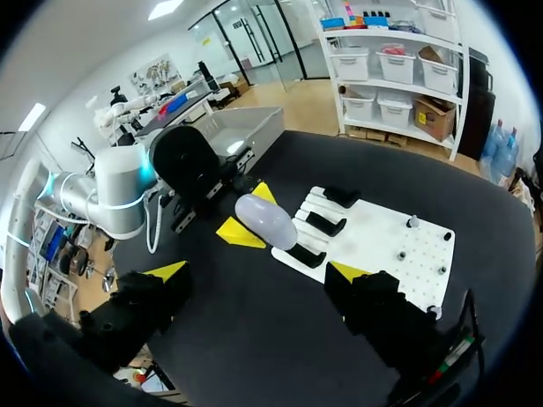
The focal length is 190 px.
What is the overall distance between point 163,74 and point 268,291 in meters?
4.755

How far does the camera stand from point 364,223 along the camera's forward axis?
0.278 meters

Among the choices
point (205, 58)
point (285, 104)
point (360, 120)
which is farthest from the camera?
point (205, 58)

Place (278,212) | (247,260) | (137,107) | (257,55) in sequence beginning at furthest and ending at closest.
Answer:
(257,55)
(137,107)
(247,260)
(278,212)

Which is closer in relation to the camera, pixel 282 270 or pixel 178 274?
pixel 178 274

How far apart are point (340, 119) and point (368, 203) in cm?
155.8

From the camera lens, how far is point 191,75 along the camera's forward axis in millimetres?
3507

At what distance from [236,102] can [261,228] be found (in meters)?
3.811

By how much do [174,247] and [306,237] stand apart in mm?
298

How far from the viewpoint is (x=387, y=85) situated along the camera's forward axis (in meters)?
0.986

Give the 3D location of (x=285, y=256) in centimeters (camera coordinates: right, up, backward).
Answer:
(2.2, -8.6, -29.1)

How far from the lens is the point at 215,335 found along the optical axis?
24.1 cm

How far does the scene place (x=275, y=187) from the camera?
0.407 meters

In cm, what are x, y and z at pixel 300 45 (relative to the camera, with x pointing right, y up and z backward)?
(56.5, 289.5, -247.2)

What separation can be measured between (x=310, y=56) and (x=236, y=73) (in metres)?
1.959

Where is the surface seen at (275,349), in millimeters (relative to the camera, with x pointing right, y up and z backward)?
(8, -210, -207)

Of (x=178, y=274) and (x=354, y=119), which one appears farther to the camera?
(x=354, y=119)

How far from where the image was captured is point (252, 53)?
3039 millimetres

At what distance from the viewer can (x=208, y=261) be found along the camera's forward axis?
33.9 cm

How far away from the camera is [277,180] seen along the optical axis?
41.9 centimetres

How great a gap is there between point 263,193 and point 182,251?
0.988ft

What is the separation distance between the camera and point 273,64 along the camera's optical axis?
121.70 inches

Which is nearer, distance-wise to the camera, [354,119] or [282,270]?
[282,270]
